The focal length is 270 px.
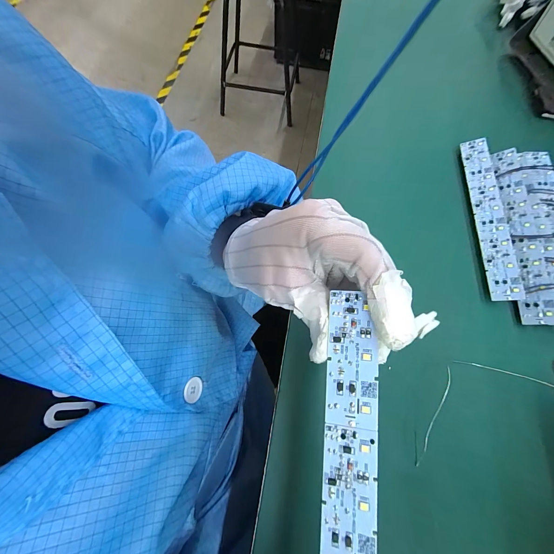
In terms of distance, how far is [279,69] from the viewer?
155.9 cm

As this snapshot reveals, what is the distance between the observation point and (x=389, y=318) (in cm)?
12.0

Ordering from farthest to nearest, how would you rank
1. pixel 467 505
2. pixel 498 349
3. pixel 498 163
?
pixel 498 163 → pixel 498 349 → pixel 467 505

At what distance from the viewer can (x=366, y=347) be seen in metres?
0.130

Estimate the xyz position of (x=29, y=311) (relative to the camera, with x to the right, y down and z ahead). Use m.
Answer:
(-0.109, 0.015, 0.118)

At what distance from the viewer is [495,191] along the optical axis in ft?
0.941

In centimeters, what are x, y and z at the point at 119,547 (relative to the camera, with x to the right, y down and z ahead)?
(-8.3, 14.3, 14.1)

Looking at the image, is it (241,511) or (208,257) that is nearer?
(208,257)

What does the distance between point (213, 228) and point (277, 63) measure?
1795mm

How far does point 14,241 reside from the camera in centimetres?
11.8

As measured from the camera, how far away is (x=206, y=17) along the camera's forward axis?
1.809 meters

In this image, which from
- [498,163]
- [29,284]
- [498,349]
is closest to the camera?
[29,284]

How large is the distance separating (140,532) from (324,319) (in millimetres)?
155

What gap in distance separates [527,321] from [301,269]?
23.7cm

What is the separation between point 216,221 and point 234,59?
5.729 ft

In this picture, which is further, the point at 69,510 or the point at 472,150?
the point at 472,150

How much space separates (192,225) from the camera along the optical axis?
193 mm

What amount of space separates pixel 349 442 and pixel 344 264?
84 mm

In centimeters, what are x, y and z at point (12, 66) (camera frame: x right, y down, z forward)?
(-13.2, -10.5, 13.4)

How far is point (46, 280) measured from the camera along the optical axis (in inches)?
4.93

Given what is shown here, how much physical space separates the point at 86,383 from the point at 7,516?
0.186 feet

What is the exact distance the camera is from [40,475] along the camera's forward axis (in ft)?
0.409
